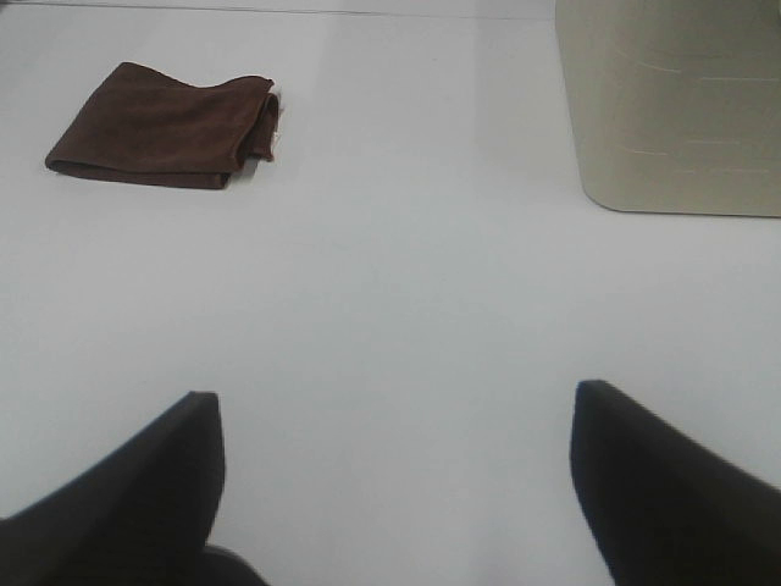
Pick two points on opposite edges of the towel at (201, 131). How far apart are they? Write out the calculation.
Physical size: about 17.2 cm
Endpoints: (74, 117), (274, 139)
Size in the image = sqrt((274 - 74)^2 + (139 - 117)^2) = 201 px
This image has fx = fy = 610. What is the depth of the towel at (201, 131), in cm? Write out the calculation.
Distance = focal length * physical size / size in the image = 610 * 17.2 / 201 = 52.2 cm
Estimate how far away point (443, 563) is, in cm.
32.3
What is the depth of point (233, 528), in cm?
33.6
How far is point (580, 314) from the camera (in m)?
0.420
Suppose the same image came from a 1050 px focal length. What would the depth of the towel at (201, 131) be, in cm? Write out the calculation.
Distance = focal length * physical size / size in the image = 1050 * 17.2 / 201 = 89.9 cm
